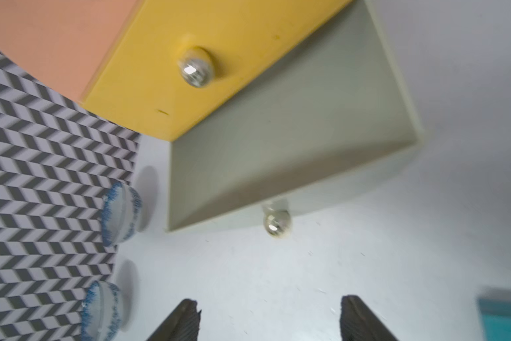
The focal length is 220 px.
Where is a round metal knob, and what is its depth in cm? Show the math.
Pixel: (196, 63)
Endpoints: (185, 80), (209, 55)
Apparent size = sqrt((209 - 185)^2 + (80 - 55)^2) = 35 px
True size: about 2.1 cm
Distance from the camera = focal length * true size / apparent size = 220 * 2.1 / 35 = 13.2 cm
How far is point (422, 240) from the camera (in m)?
0.159
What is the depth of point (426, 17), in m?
0.183
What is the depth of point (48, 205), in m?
0.468
